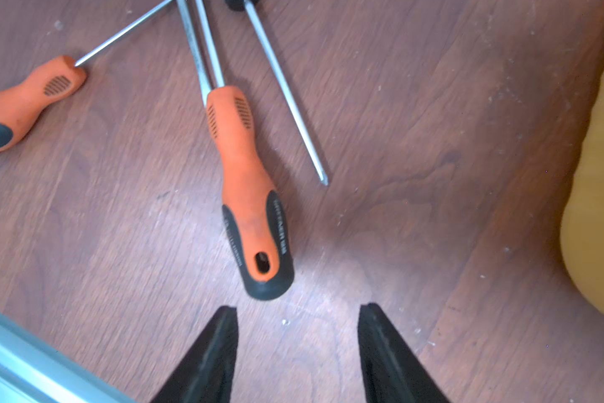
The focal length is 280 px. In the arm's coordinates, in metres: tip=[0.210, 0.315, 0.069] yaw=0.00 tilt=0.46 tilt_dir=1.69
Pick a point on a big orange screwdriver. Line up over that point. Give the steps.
Big orange screwdriver: at (253, 212)
Where the gripper would land: (309, 259)
Offset right in the picture ≈ -0.025 m
Offset up in the picture ≈ 0.028 m
Picture right, in the arm's axes = (cos(yaw), sin(yaw)) = (cos(0.00), sin(0.00)) = (1.000, 0.000)
Picture up, in the arm's axes = (-sin(yaw), cos(yaw)) = (0.000, 1.000)
Move = offset right × picture right + offset up × picture up = -0.025 × (1.000, 0.000) + 0.028 × (0.000, 1.000) = (-0.025, 0.028) m
Goal = tip + move = (0.210, 0.315) + (-0.025, 0.028) = (0.185, 0.343) m
Length of the move = √((-0.025)² + 0.028²) = 0.038 m
Already lined up (within 0.02 m)? 0.038 ≥ 0.02, so no
